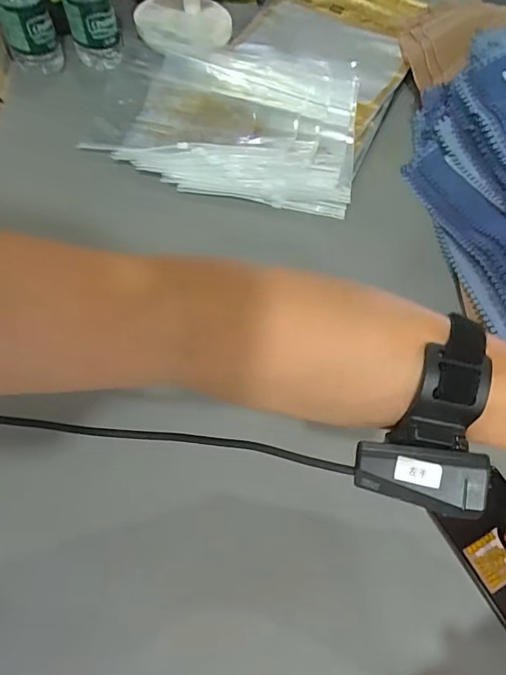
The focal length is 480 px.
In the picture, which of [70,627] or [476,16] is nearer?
[70,627]

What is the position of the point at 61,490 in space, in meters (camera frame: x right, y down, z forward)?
(-0.153, 0.132, 0.411)

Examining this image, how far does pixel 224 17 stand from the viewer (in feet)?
2.513

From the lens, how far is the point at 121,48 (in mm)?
726

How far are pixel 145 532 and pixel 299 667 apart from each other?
16.2cm

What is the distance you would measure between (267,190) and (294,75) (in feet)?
0.689

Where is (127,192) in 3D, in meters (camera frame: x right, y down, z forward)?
(-0.140, -0.163, 0.631)

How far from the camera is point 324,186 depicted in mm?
571

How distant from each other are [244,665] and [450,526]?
19.7cm

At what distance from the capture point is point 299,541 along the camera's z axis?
383 mm

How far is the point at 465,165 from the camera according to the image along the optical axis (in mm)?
574

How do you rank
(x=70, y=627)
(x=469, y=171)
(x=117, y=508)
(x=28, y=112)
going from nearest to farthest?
(x=70, y=627), (x=117, y=508), (x=469, y=171), (x=28, y=112)

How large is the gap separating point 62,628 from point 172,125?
1.843 ft

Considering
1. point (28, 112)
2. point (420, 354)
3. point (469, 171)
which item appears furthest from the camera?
point (28, 112)

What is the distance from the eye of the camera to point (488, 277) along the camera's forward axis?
492mm

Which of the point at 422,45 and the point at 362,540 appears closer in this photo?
the point at 362,540

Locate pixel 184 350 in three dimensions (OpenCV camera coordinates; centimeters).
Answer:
(-3.1, 1.0, 24.5)

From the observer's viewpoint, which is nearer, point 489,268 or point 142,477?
point 142,477

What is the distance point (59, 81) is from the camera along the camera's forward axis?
74.1 cm

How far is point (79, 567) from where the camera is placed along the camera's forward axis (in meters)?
0.385

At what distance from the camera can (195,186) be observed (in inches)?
23.63

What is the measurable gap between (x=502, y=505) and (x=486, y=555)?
0.153 ft

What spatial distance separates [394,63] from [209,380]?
0.684m
